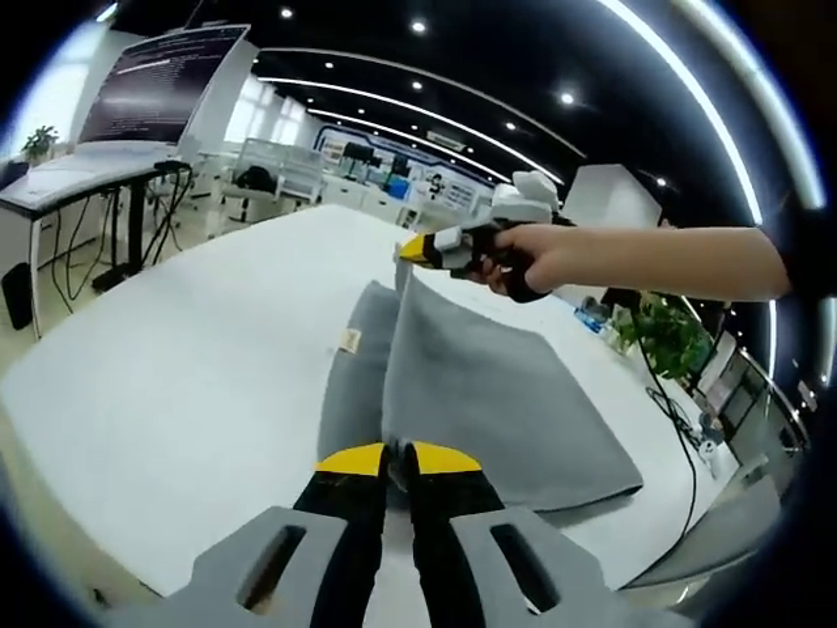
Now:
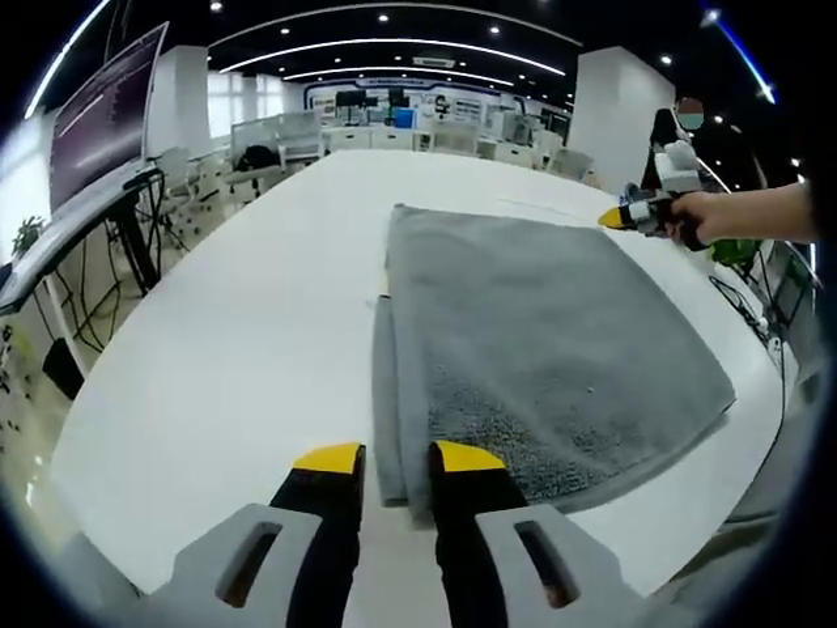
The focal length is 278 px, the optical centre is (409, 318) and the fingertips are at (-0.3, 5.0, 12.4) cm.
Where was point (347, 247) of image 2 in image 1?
[323, 301]
